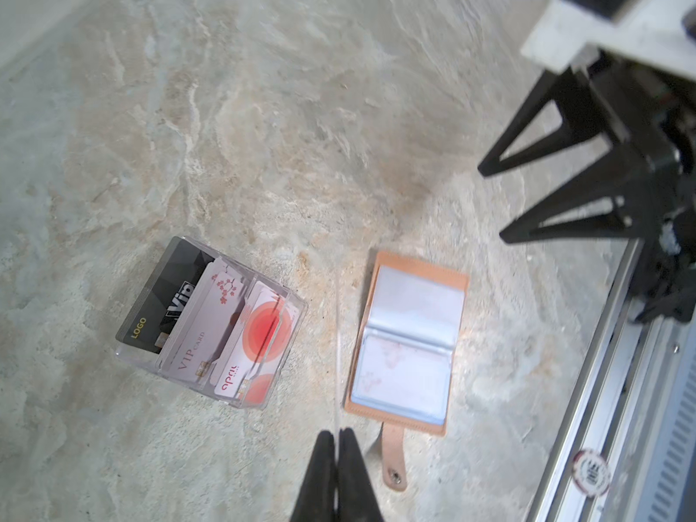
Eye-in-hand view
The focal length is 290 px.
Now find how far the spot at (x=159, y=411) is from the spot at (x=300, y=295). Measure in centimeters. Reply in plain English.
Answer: It's about 16.0 centimetres.
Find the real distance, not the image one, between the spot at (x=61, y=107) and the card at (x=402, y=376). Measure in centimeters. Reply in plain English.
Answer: Looks like 45.5 centimetres.
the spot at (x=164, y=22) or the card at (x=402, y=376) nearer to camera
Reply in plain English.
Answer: the card at (x=402, y=376)
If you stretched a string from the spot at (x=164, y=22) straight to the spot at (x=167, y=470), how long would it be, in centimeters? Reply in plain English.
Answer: About 46.7 centimetres, straight-line.
